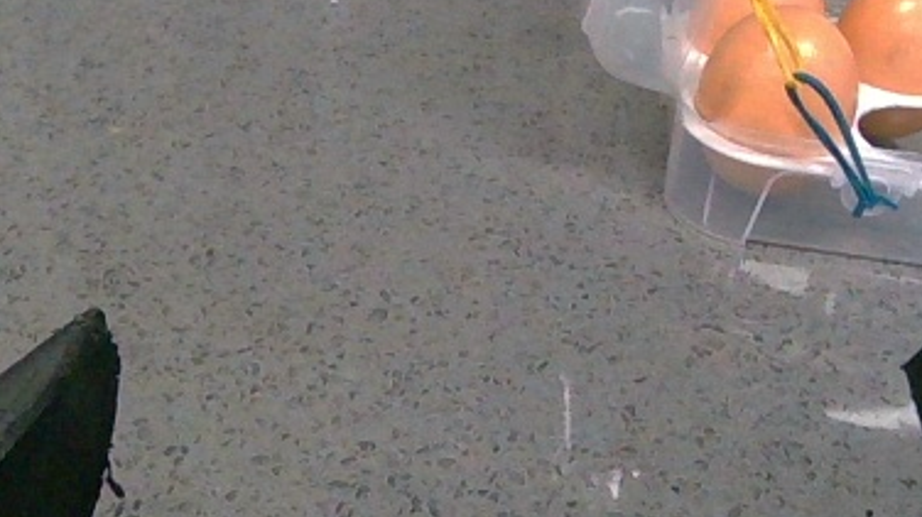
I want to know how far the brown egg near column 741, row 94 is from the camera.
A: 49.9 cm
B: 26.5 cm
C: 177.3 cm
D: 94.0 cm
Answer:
B: 26.5 cm
